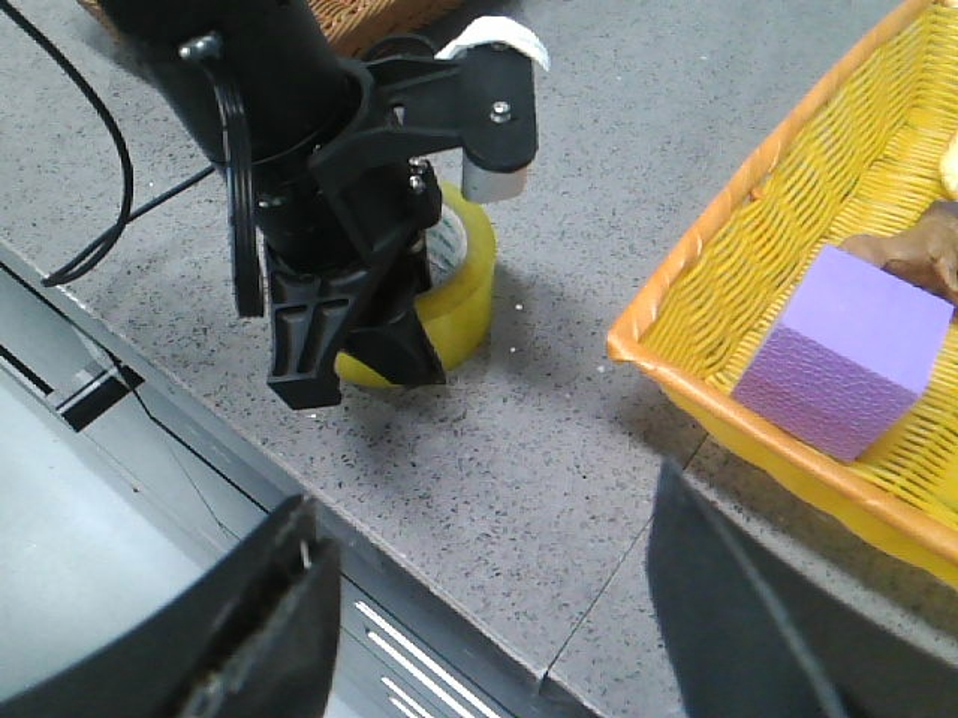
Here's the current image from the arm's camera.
In the pointing direction, the distance still to close between the jaws and the purple sponge block located at (843, 362) is 7 in.
Measured along the approach axis, the fingertips are short of the yellow basket located at (846, 168) by 14 in.
Straight-line range from the fingertips to the yellow tape roll located at (454, 310): 10 in.
For the fingers to point right at the yellow basket located at (846, 168), the wrist-cam view says move up.
